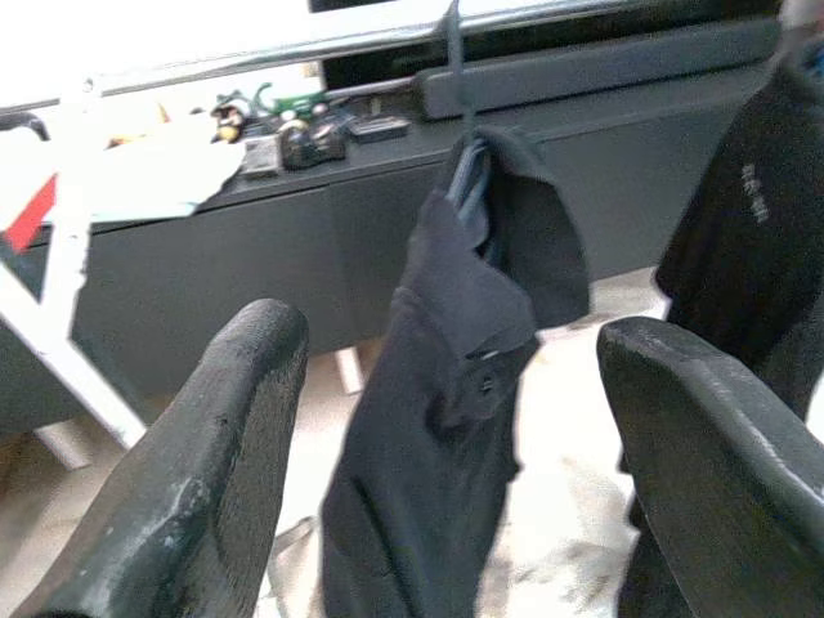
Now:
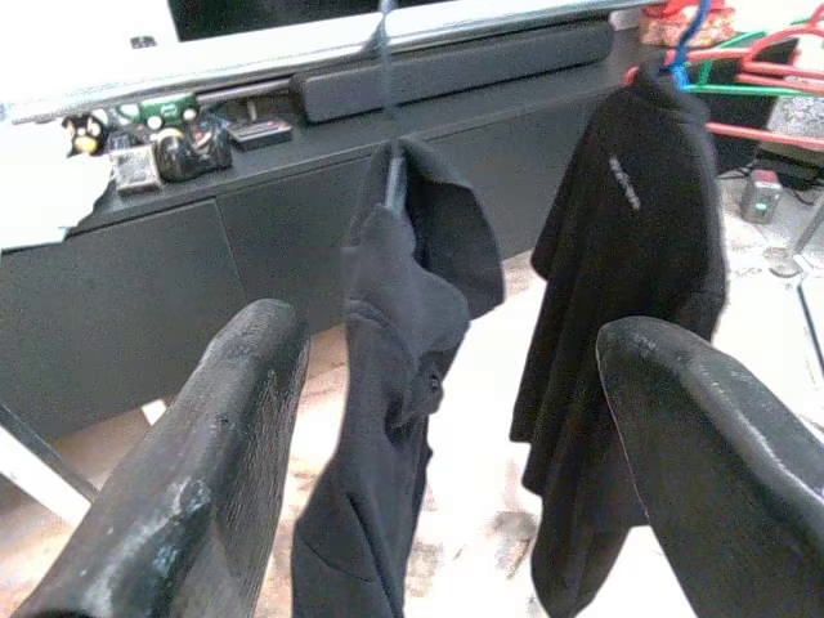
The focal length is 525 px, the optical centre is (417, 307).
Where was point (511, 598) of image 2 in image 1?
out of view
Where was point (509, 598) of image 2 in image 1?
out of view
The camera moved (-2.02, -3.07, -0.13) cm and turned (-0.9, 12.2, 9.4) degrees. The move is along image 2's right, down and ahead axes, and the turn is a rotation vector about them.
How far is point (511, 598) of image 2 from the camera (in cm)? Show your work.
Match in image 1: out of view, so can't triangulate
Depth by eye ≈ 83.5 cm
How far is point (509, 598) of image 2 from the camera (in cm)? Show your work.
Match in image 1: out of view, so can't triangulate
Depth by eye ≈ 83.5 cm
